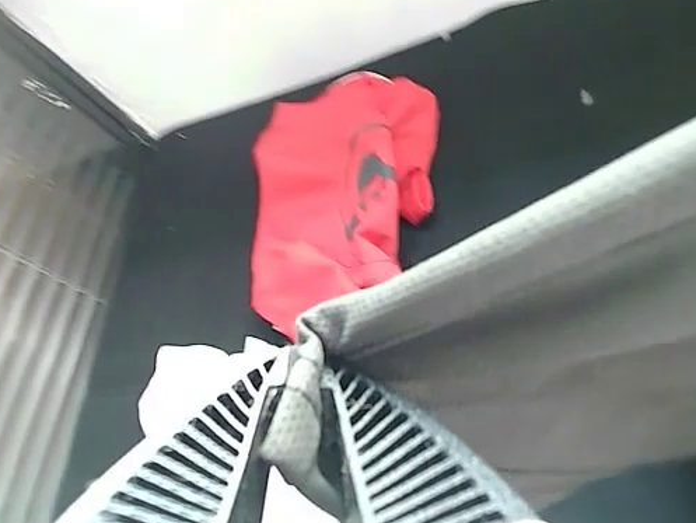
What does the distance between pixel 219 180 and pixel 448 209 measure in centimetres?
28.3

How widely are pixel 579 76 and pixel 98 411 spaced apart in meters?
0.504

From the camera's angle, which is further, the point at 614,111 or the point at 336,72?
the point at 336,72

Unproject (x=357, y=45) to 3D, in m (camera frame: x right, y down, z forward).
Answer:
(0.010, -0.219, 0.650)

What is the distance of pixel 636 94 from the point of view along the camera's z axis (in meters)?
0.481

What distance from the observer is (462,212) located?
49.8 cm

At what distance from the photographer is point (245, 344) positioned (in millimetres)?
532

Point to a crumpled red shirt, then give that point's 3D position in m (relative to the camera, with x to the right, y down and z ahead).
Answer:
(336,201), at (-0.010, -0.052, 0.547)

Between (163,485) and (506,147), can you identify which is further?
(506,147)

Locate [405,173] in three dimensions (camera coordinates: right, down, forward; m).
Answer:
(0.047, -0.072, 0.521)

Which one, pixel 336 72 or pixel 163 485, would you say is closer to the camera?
pixel 163 485

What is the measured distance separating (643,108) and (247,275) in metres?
0.350

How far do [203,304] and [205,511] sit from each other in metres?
0.514

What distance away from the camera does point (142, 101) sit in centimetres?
73.1

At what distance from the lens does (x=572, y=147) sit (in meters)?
0.482

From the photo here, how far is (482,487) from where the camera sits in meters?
0.088

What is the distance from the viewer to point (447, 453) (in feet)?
0.310

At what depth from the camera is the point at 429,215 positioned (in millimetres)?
512
